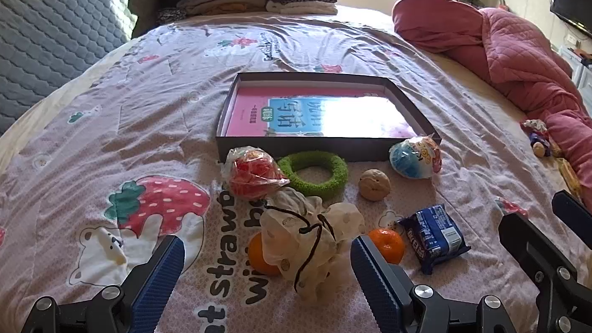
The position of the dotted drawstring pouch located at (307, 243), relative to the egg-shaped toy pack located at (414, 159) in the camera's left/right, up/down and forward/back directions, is 13.5 cm to the left, 6.2 cm down and 8.5 cm back.
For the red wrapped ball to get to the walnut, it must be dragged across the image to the right.
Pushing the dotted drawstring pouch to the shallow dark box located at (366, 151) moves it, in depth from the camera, farther
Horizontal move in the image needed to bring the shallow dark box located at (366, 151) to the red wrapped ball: left.
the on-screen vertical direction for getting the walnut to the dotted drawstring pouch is down
